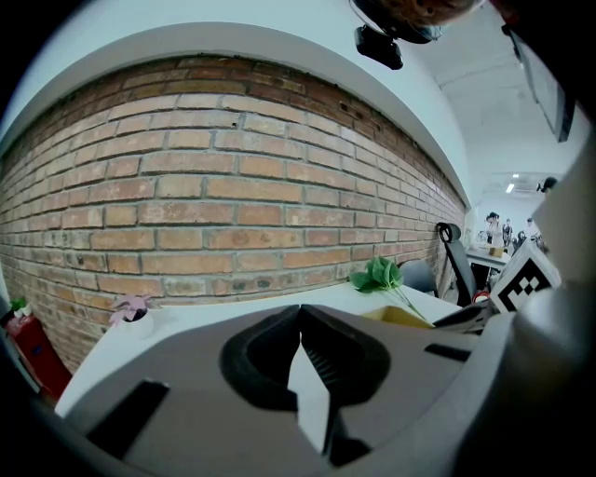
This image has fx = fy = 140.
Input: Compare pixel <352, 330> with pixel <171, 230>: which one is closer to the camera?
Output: pixel <352, 330>
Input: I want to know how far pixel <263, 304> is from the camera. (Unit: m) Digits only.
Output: 0.32
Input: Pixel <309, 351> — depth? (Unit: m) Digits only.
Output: 0.09
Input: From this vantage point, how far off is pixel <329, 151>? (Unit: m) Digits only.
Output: 0.37
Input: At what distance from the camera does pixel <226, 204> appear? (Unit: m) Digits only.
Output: 0.29
